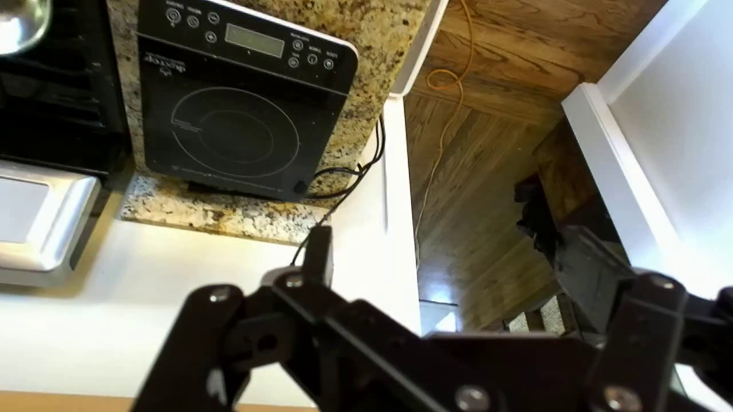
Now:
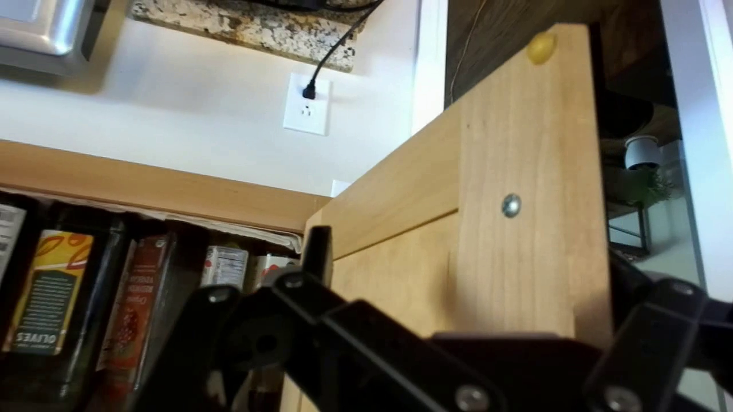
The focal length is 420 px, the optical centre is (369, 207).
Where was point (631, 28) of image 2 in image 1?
[566, 180]
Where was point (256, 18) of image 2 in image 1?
[238, 209]
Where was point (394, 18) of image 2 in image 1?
[363, 197]
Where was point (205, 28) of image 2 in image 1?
[190, 223]
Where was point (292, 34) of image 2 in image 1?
[271, 221]
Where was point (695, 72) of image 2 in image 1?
[631, 217]
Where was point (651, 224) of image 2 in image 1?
hidden
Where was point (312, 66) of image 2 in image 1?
[292, 248]
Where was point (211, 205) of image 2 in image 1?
out of view
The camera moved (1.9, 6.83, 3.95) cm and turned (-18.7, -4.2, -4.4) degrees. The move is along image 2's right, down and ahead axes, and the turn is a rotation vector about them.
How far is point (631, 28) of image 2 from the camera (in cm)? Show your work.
Match in image 1: (566, 180)
Lens distortion: small
Without the rotation = (566, 180) rotated by (18.7, 4.2, 4.4) degrees = (629, 49)
Parallax in y = 49 - 28 = 21 px
Pixels from centre = 49 - 207 = -158 px
Depth = (focal length * move down - pixels from centre * move ahead) / parallax = (420 * 6.83 - (-158) * 3.95) / 21 = (2868.6 - (-624.1)) / 21 = 3492.7 / 21 = 166.3 cm
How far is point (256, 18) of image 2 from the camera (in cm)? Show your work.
Match in image 1: (238, 209)
Lens distortion: small
Without the rotation = (238, 209) rotated by (18.7, 4.2, 4.4) degrees = (271, 59)
Parallax in y = 59 - 18 = 41 px
Pixels from centre = 59 - 207 = -148 px
Depth = (focal length * move down - pixels from centre * move ahead) / parallax = (420 * 6.83 - (-148) * 3.95) / 41 = (2868.6 - (-584.6)) / 41 = 3453.2 / 41 = 84.2 cm
